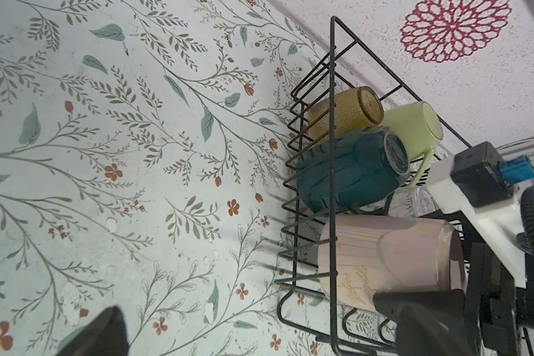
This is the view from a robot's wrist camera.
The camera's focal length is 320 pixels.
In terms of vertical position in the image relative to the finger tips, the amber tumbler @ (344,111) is further up.
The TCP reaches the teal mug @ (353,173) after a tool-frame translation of 3.3 inches right, 3.7 inches down and 8.7 inches forward.
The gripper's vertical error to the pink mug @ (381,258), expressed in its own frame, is 4.6 inches down.
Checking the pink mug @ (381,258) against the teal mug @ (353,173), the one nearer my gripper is the pink mug.
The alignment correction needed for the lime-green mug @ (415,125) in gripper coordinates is 7.7 inches right and 3.7 inches down.
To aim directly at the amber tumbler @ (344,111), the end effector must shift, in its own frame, down.
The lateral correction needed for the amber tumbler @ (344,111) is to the right.
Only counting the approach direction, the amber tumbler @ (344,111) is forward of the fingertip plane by 12.2 inches.
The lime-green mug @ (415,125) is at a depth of 17.3 inches.
